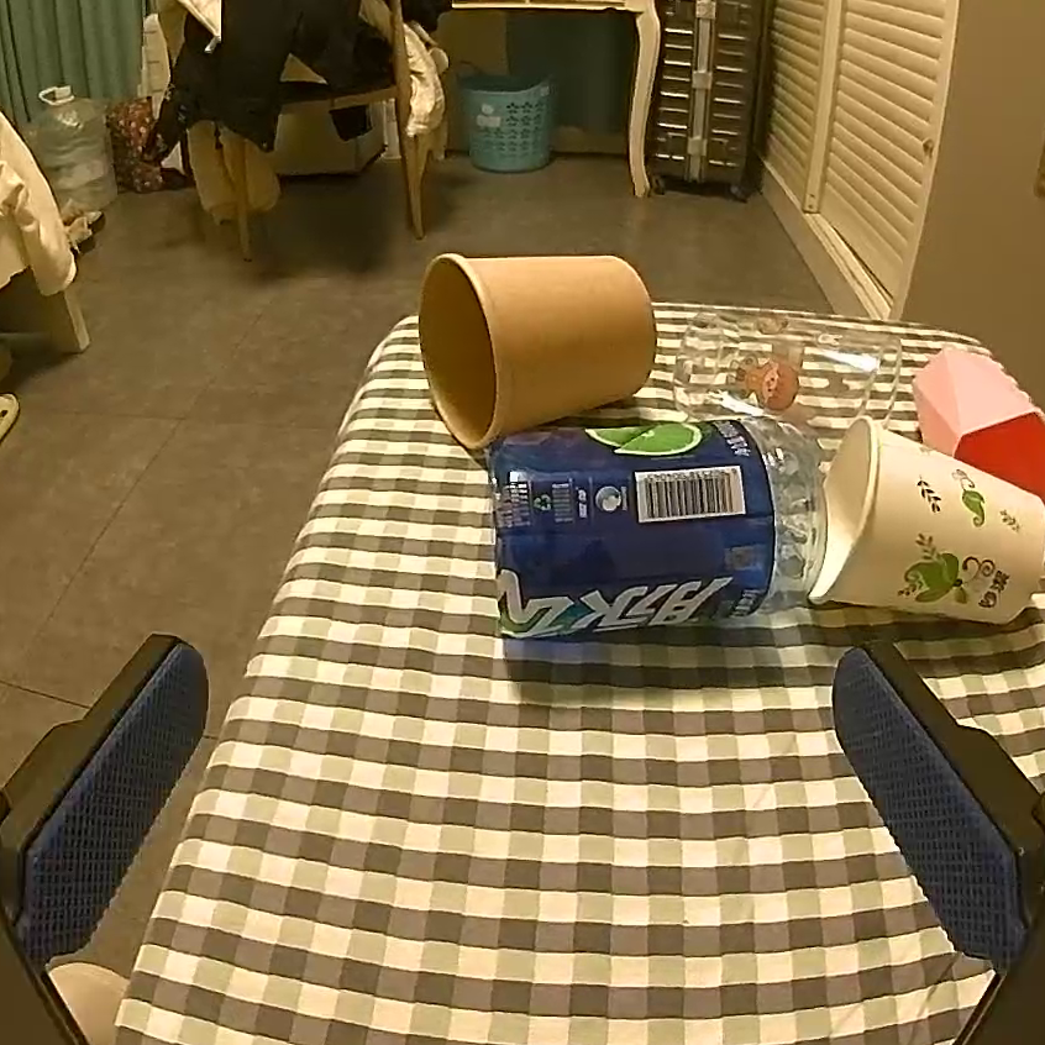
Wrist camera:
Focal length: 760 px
Should a centred tool travel towards or away from the left side of the frame to grab the pink-red house-shaped box at (x=976, y=415)?
1: towards 2: away from
2
If the pink-red house-shaped box at (x=976, y=415) gets towed away from the middle of the image, which side goes first, left or right?
1: right 2: left
1
